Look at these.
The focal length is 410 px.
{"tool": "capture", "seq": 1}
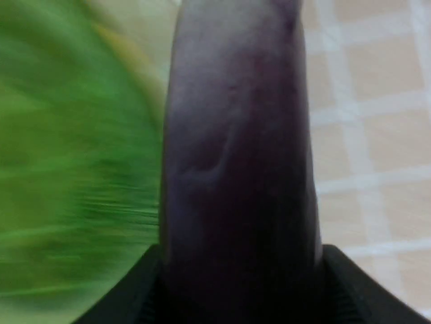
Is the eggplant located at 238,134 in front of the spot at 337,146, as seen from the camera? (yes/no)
Yes
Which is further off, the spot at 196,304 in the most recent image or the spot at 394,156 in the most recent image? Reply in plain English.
The spot at 394,156 in the most recent image, I'd say.
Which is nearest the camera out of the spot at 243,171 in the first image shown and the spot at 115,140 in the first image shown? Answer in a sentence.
That's the spot at 243,171 in the first image shown.
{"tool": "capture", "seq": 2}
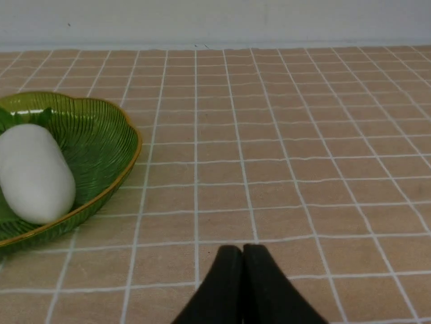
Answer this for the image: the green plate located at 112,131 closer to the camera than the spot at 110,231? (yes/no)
No
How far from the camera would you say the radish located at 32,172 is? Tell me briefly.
Approximately 332 mm.
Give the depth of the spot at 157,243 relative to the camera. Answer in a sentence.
The camera is 324 mm from the spot at 157,243.
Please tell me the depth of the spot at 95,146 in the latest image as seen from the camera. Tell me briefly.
Estimated at 426 mm.
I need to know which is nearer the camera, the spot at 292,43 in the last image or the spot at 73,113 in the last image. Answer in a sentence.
The spot at 73,113 in the last image sits closer.
